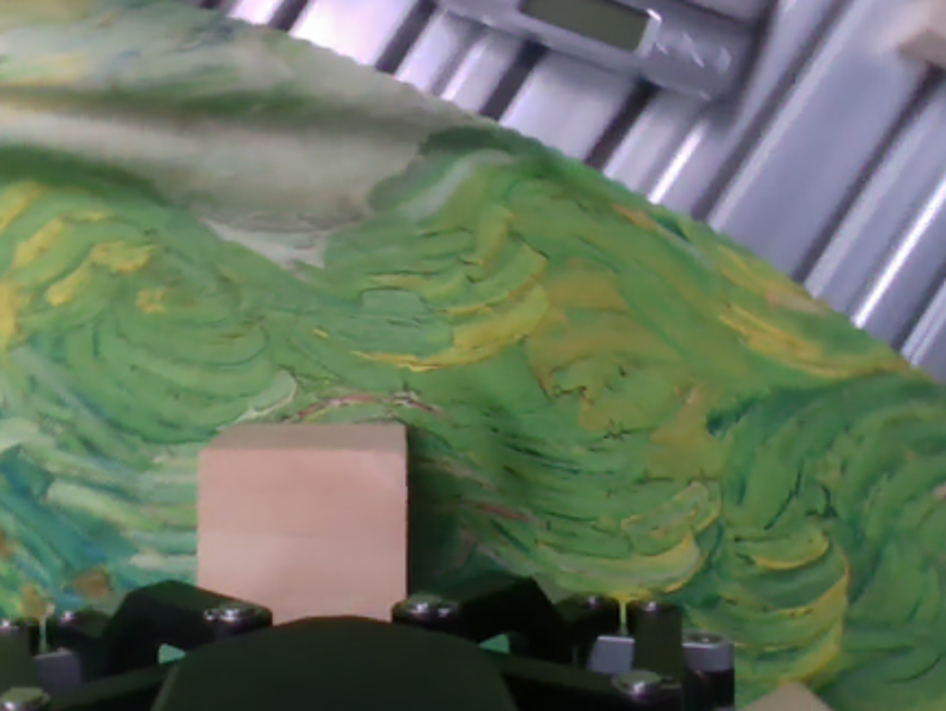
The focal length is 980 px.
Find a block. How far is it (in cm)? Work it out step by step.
Location: (301, 483)
Edge pixels: (199, 523), (406, 523)
Span in pixels = 406 − 199 = 207 px
True span ≈ 6.0 cm
Depth = focal length × true span ÷ span in pixels = 980 × 6.0 ÷ 207 = 28.4 cm
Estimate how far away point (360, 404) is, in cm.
33.9
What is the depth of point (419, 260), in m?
0.339
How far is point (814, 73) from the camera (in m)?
0.337
